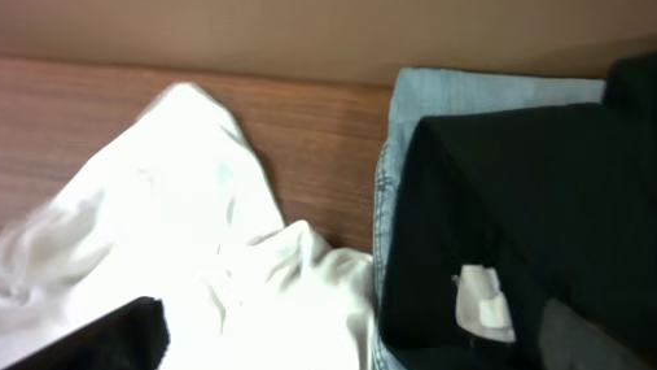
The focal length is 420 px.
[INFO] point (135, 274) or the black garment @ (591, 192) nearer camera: The black garment @ (591, 192).
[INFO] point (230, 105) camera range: 30.1 centimeters.
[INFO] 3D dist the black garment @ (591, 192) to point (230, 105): 23.2 centimeters.
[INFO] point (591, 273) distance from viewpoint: 15.1 centimeters.
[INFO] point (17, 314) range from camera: 26.8 centimeters.
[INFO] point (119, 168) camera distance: 29.3 centimeters.
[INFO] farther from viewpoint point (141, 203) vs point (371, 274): Point (141, 203).
